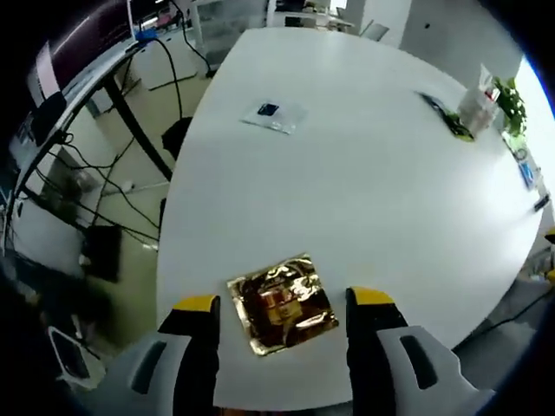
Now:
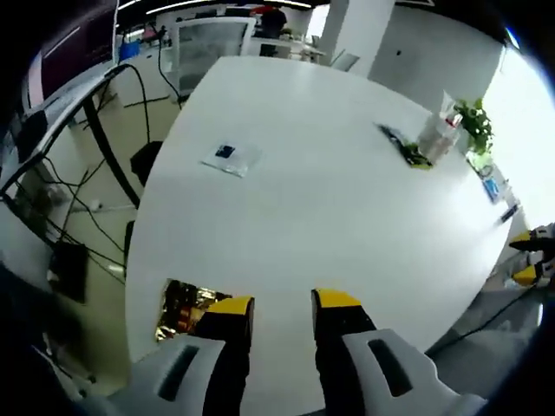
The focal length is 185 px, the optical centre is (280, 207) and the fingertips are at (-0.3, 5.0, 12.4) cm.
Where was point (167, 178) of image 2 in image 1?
[207, 137]
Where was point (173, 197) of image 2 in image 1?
[214, 157]
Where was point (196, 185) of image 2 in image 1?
[239, 144]
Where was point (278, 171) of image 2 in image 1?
[328, 129]
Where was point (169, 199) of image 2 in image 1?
[209, 160]
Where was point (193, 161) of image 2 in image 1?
[234, 120]
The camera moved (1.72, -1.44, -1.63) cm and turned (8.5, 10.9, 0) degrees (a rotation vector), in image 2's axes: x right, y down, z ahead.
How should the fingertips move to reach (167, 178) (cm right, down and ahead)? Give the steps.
In image 1: (207, 137)
Lens distortion: too large to triangulate
Depth ≈ 19.1 cm
Right of the camera ≈ -13.6 cm
Down from the camera ≈ -3.5 cm
From the fingertips = (right, down, depth) - fingertips = (-13.6, -3.5, 19.1) - (-0.3, 5.0, 12.4) = (-13.3, -8.5, 6.7) cm
Between the fingers? no
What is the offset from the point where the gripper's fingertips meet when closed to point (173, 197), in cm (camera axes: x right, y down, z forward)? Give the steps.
In image 1: (214, 157)
Lens distortion: too large to triangulate
Depth ≈ 18.0 cm
Right of the camera ≈ -11.9 cm
Down from the camera ≈ -1.2 cm
From the fingertips = (right, down, depth) - fingertips = (-11.9, -1.2, 18.0) - (-0.3, 5.0, 12.4) = (-11.6, -6.2, 5.6) cm
Between the fingers? no
